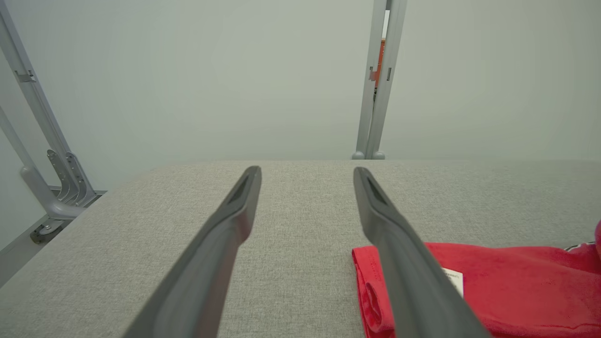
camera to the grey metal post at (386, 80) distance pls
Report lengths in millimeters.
Somewhere near 637 mm.
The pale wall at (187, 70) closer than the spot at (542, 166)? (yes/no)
no
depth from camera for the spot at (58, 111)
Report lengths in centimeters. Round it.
Estimated at 68 cm.
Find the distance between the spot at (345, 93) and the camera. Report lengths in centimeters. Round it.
Depth: 66 cm.
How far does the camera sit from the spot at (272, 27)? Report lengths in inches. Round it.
About 23 in.
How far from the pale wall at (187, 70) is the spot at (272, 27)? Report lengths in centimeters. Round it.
Approximately 26 cm.
